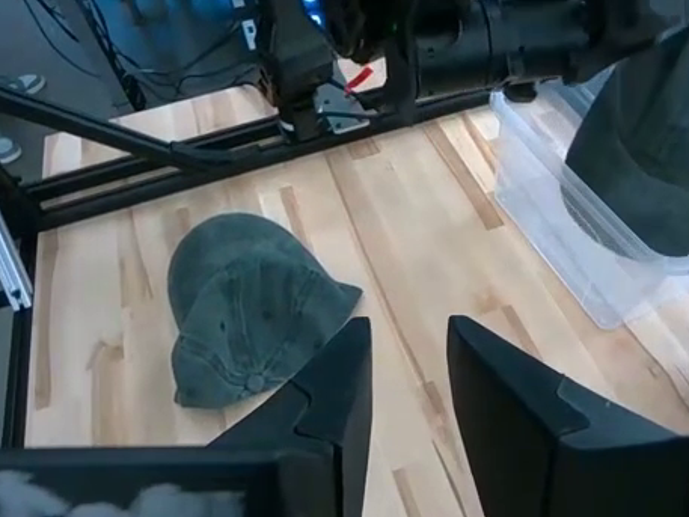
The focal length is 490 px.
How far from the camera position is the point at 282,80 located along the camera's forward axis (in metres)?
0.537

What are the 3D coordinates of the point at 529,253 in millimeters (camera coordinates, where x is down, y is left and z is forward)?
(-5, -210, 545)

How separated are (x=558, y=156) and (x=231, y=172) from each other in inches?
16.25

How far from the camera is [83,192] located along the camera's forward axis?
66.5 cm

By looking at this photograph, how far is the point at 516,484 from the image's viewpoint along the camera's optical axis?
0.074 m

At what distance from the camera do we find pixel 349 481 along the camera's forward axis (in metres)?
0.068

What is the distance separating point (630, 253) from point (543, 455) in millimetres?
359

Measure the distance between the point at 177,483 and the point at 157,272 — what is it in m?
0.585

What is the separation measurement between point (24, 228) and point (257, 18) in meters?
0.389

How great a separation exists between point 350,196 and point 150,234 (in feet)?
0.828

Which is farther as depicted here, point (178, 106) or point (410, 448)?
point (178, 106)

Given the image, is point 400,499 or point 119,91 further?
point 119,91

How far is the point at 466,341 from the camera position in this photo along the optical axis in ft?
0.312

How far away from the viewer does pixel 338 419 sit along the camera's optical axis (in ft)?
0.210

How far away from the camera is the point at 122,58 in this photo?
5.552ft

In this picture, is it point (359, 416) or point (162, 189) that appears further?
point (162, 189)

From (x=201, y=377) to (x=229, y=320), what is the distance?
0.062 metres

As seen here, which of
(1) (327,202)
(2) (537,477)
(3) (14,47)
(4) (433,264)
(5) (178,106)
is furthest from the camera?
(3) (14,47)

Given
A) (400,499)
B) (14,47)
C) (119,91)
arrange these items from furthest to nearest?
(14,47) > (119,91) > (400,499)

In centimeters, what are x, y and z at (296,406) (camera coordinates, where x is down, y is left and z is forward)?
(2.0, 0.7, 6.8)

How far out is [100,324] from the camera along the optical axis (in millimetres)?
550

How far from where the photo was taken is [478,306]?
1.682ft

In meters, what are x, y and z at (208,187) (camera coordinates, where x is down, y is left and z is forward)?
(-0.093, 0.177, 0.657)
